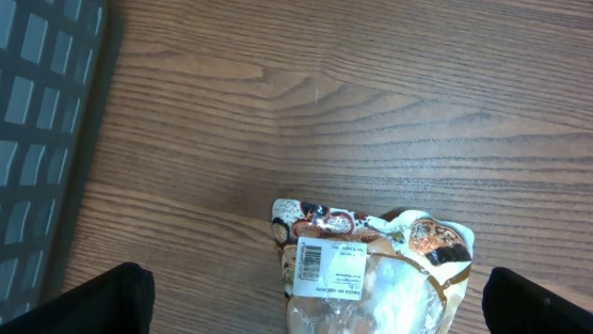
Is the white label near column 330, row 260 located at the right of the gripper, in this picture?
Yes
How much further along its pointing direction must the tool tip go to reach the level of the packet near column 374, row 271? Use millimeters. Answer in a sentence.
In the gripper's forward direction, the gap from the tips to the packet near column 374, row 271 measures 117 mm.
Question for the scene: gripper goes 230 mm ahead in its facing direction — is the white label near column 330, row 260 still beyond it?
No
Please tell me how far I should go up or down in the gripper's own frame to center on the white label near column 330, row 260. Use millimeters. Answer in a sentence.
In the end effector's frame, the vertical correction needed to align with the white label near column 330, row 260 is 97 mm down.
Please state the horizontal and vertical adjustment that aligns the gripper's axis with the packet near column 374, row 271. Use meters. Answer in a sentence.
The sideways and vertical offset from the gripper's axis to the packet near column 374, row 271 is 0.043 m to the right and 0.108 m down.
